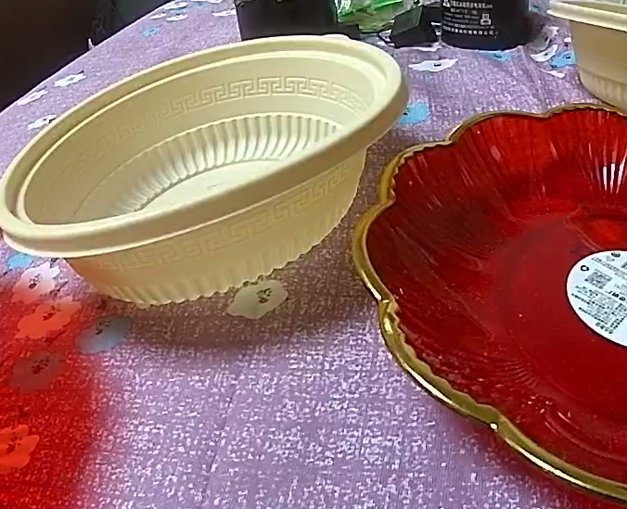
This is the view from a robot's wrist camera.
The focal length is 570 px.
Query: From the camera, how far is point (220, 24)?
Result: Roughly 0.478 metres from the viewpoint.
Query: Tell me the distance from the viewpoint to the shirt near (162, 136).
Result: I don't see the shirt anywhere in the frame.
